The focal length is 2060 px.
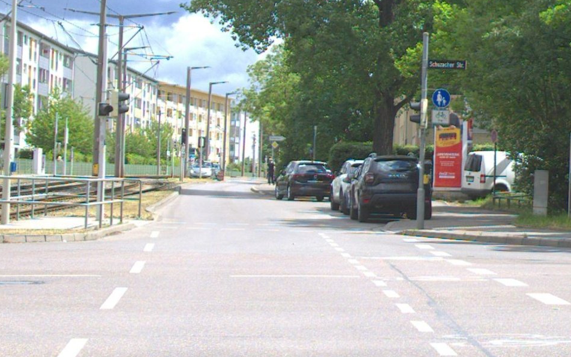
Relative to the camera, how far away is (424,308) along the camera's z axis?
62.6 feet

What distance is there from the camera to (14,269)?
24714mm

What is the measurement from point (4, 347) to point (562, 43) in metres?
31.5

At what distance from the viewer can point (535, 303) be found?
19683 millimetres

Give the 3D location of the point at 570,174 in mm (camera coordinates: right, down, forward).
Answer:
(6601, -93, 47499)

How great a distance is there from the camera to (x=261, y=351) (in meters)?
14.7

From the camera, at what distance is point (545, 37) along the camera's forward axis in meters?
44.4

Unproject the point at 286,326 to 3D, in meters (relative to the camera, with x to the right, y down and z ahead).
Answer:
(0.01, 1.21, 17.00)

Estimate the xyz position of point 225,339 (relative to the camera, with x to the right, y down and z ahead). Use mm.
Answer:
(-463, 1232, 15926)

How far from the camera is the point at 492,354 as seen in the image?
14.8 metres

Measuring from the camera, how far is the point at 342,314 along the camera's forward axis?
60.1 feet

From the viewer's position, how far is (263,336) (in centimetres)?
1589

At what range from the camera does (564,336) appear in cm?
1628
